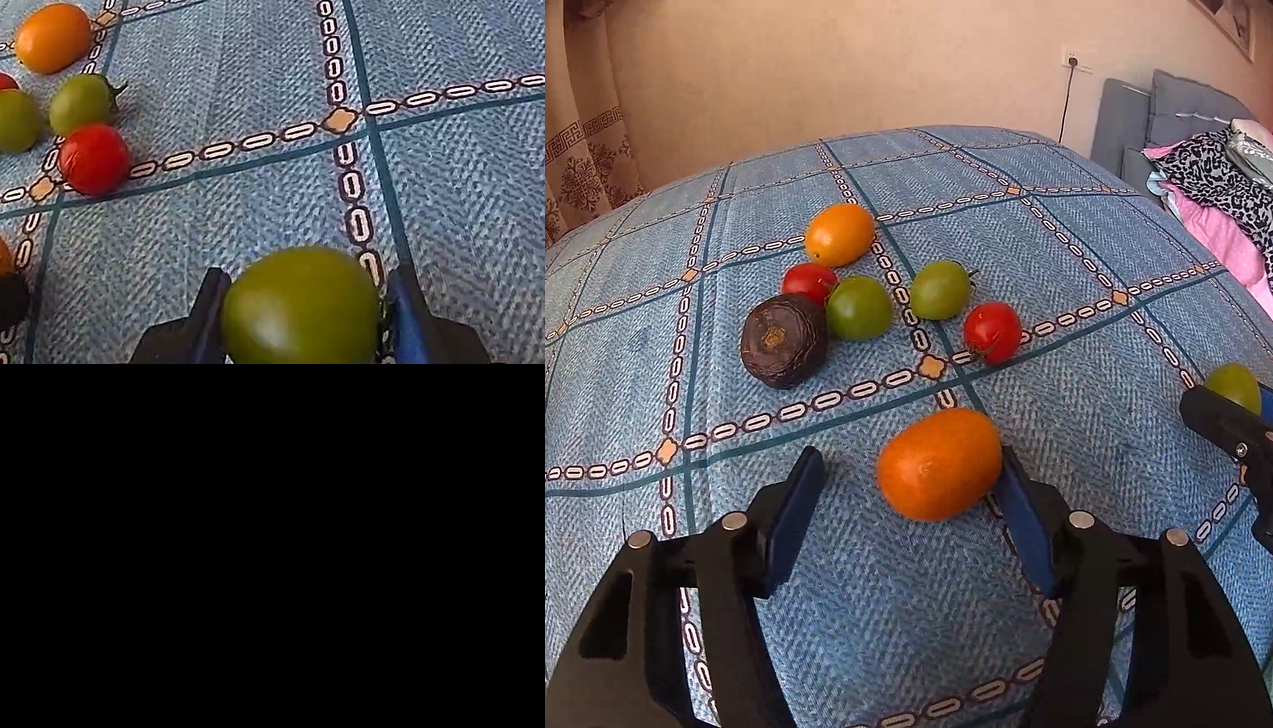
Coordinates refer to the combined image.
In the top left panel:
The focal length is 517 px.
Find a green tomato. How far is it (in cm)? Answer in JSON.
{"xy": [302, 322], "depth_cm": 9.5}
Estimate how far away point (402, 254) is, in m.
0.146
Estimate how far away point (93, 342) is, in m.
0.144
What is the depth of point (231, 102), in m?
0.210
